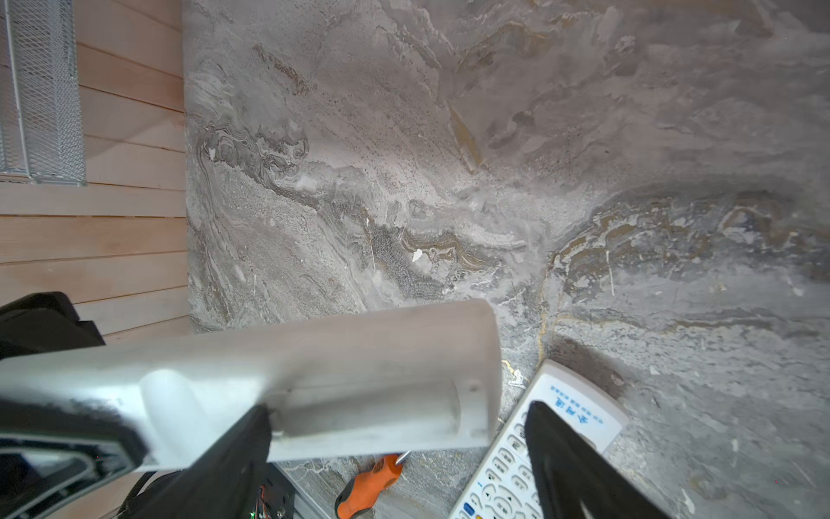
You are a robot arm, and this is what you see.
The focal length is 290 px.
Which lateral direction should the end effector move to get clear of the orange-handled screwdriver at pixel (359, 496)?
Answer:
Right.
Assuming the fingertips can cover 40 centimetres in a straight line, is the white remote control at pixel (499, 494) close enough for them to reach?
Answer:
Yep.
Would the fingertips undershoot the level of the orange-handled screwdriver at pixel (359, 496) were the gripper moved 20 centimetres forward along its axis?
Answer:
Nope.
